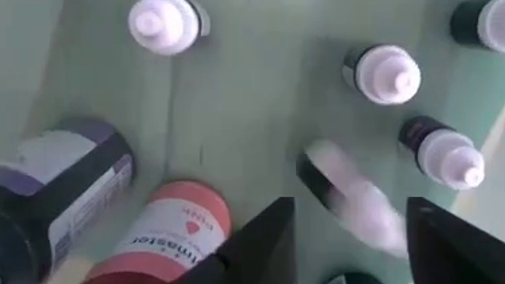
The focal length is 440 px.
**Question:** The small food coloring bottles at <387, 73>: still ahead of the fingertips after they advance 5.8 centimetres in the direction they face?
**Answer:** No.

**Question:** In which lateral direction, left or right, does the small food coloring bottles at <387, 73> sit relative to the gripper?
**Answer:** Right.

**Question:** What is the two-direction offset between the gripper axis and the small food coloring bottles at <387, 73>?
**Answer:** 1.1 centimetres to the right, then 2.9 centimetres up.

